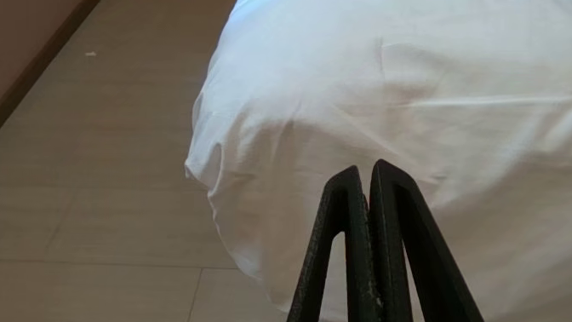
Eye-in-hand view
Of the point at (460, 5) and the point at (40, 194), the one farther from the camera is the point at (40, 194).
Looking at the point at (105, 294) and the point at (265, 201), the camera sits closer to the point at (265, 201).
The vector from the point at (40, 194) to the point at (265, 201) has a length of ninety centimetres.
